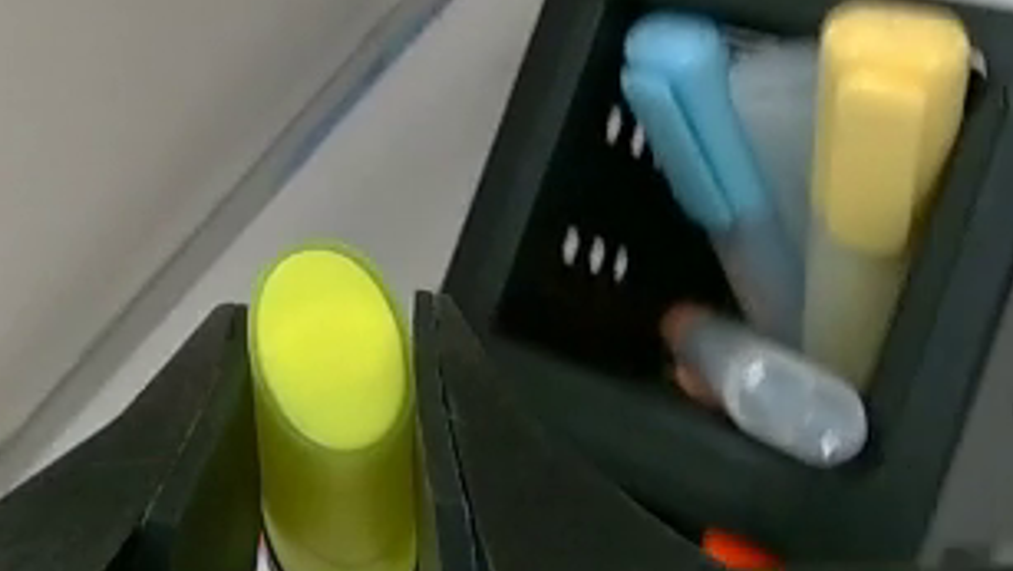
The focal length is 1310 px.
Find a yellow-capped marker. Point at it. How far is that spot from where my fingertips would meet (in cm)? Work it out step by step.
Where the fingertips would meet: at (343, 330), depth ≈ 14.9 cm
Yellow-capped marker: at (892, 94), depth ≈ 21.0 cm
Ahead = object depth - fingertip depth = 21.0 - 14.9 = 6.1 cm
Right of the fingertips ≈ 8.6 cm
Down from the fingertips ≈ -3.0 cm
Total distance = √(ahead² + right² + down²) = √(6.1² + 8.6² + (-3.0)²) = 11.0 cm
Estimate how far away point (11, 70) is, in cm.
41.4
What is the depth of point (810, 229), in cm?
24.9
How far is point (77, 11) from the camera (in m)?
0.412
